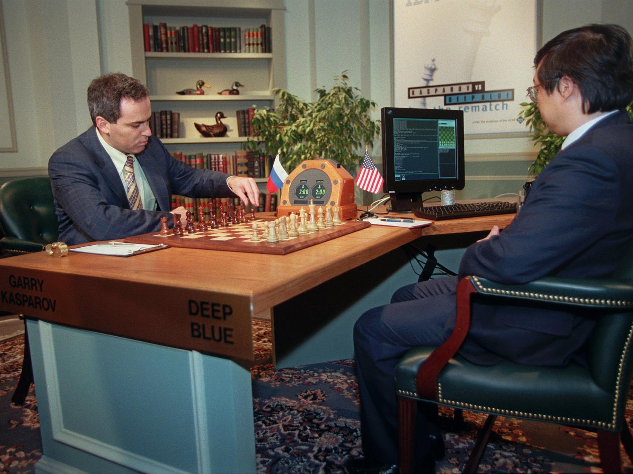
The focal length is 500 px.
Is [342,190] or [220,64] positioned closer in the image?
[342,190]

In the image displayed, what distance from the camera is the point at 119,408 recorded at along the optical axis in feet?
4.81

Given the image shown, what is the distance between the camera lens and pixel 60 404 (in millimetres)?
1607

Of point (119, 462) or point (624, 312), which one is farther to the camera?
point (119, 462)

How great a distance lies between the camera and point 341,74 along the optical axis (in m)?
4.87

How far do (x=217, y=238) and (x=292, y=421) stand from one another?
0.90 m

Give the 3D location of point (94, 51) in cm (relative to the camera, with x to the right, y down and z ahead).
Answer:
(-203, -170, 463)

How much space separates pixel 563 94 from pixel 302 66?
388cm

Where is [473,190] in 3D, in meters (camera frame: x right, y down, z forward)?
(1.44, -0.43, 4.60)

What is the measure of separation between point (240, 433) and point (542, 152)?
289 centimetres

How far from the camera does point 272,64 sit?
494cm

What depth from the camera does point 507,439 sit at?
1.90m

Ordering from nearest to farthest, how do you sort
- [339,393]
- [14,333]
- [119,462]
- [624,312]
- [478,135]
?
[624,312]
[119,462]
[339,393]
[14,333]
[478,135]

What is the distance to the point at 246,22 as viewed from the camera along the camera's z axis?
5126mm

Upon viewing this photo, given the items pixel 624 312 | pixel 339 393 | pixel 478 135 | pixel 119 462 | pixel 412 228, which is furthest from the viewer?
pixel 478 135

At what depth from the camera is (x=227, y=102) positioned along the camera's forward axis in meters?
5.18

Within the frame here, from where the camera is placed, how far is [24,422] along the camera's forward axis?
2147mm

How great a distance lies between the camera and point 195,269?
1.32 metres

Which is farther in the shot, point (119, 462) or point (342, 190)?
point (342, 190)

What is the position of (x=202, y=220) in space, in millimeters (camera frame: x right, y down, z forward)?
(-441, -63, 1950)

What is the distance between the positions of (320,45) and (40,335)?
4.06 meters

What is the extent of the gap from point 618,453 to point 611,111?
887mm

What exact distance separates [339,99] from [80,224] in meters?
2.69
